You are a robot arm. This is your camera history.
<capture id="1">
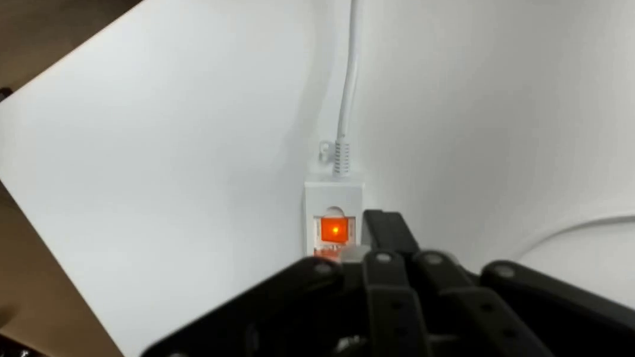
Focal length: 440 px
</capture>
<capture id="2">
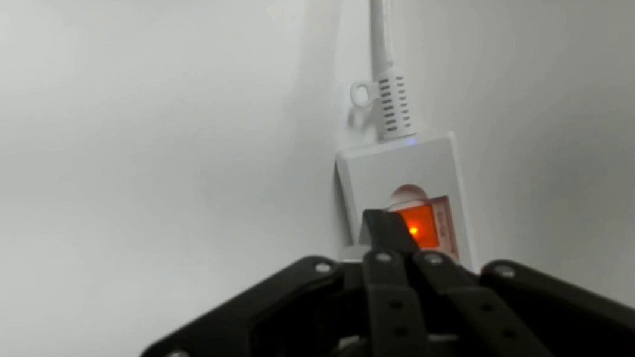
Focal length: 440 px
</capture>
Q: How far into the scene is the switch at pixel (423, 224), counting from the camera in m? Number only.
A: 0.184
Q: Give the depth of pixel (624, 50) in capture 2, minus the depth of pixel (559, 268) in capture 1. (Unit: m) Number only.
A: -0.152
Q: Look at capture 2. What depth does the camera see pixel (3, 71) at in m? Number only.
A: 0.216
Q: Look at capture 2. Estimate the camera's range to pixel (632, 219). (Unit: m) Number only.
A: 0.222
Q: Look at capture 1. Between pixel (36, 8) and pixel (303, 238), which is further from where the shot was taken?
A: pixel (36, 8)
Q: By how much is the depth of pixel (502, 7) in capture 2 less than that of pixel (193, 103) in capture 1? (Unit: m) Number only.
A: 0.153
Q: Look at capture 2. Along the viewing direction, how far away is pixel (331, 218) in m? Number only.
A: 0.221
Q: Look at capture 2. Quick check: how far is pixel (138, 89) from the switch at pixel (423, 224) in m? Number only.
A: 0.151
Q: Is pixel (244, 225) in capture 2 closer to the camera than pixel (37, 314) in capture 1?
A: yes
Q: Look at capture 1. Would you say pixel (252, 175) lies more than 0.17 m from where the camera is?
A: yes
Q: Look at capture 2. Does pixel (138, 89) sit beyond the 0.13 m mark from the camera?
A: yes
